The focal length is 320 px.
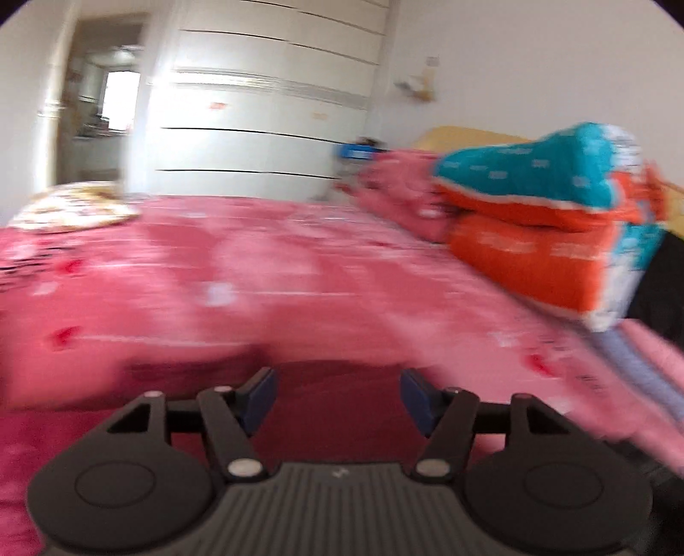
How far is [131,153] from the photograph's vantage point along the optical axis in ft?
6.312

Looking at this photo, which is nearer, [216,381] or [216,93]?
[216,381]

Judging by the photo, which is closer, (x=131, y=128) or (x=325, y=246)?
(x=325, y=246)

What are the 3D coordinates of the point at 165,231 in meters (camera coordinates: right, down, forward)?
(-0.440, -0.173, 0.705)

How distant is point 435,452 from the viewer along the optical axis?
66 millimetres

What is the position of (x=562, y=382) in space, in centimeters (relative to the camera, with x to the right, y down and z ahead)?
(38.8, 14.3, 44.7)

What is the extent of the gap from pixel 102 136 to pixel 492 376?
3.240 metres

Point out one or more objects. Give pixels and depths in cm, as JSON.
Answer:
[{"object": "pink pillow", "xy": [398, 193], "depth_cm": 114.4}]

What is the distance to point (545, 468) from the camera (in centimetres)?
5.2

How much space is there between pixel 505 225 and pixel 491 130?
939 mm

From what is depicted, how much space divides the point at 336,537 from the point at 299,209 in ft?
3.923

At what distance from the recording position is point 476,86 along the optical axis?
52.58 inches

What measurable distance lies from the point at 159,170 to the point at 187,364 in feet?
6.825

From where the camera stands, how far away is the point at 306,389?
0.346 metres

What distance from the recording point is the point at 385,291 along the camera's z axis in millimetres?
624

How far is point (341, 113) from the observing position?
2.101m

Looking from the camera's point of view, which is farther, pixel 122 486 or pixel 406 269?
pixel 406 269

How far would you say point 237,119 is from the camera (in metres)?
1.859
